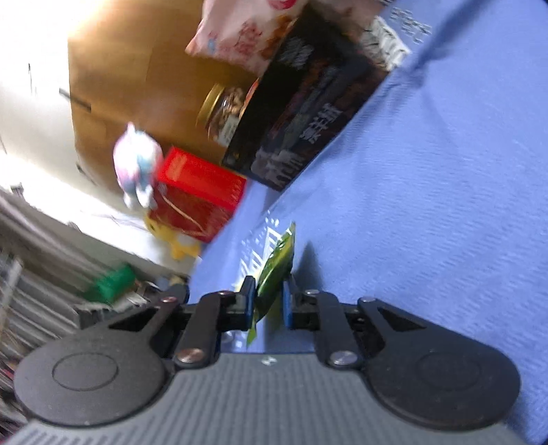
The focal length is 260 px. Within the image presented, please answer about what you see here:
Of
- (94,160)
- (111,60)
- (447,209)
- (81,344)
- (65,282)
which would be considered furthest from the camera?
(65,282)

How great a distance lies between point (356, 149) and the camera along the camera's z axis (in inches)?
6.79

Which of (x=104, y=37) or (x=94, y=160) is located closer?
(x=104, y=37)

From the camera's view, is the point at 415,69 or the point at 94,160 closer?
the point at 415,69

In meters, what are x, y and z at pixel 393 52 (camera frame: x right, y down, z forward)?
(0.103, -0.144, 0.167)

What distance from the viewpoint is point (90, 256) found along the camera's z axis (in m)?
1.040

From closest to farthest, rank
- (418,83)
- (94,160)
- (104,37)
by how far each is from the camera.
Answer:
(418,83)
(104,37)
(94,160)

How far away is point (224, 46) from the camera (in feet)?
1.037

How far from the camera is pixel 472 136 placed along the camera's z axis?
0.083 meters

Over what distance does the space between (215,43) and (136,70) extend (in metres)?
0.219

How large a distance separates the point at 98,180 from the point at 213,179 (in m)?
0.515

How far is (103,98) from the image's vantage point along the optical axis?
47.1cm

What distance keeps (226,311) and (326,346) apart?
0.145ft

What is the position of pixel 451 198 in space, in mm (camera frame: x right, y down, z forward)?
(74, -10, 89)

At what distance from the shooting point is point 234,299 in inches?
3.96

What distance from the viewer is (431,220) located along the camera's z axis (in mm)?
97

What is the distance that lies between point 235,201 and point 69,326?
210.1cm

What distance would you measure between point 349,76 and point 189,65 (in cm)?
36.7

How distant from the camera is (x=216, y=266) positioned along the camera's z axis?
0.497 m

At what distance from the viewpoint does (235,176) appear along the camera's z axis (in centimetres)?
60.1

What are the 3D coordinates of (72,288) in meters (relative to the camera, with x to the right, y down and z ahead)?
(-1.728, 0.576, 1.669)

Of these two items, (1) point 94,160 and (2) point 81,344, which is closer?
(2) point 81,344

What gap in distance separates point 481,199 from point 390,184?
6.0cm
